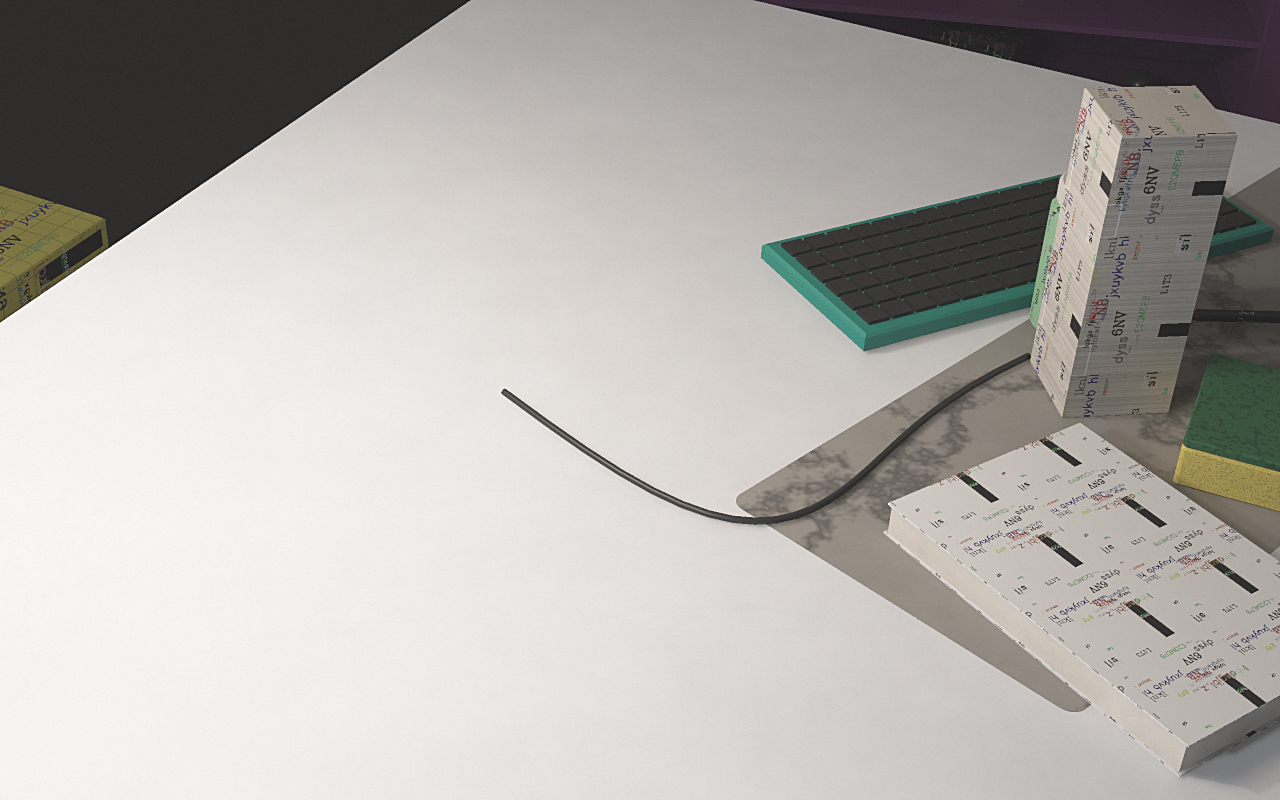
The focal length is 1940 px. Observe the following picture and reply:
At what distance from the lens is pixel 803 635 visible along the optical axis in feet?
3.413

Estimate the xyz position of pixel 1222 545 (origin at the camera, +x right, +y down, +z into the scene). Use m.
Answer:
(0.327, 0.082, 1.087)

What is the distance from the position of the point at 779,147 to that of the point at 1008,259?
238 mm

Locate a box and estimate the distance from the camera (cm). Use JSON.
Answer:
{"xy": [1130, 248], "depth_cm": 115.3}

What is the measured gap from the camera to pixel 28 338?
1237 millimetres

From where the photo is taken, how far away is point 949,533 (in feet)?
3.554

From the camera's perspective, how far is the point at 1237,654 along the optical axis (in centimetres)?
101.2

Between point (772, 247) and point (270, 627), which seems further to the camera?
point (772, 247)

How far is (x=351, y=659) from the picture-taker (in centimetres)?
100.7

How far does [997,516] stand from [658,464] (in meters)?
0.203

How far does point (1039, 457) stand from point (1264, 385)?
0.165 metres

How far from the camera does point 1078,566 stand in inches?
41.93

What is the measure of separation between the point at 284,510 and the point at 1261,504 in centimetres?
57.4

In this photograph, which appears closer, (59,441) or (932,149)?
(59,441)

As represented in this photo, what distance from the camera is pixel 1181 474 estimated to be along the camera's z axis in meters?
1.162

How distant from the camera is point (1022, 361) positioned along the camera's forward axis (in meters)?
1.268

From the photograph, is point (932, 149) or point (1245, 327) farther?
point (932, 149)

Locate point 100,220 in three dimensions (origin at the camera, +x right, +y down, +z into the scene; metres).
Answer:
(-0.612, -0.204, 2.200)
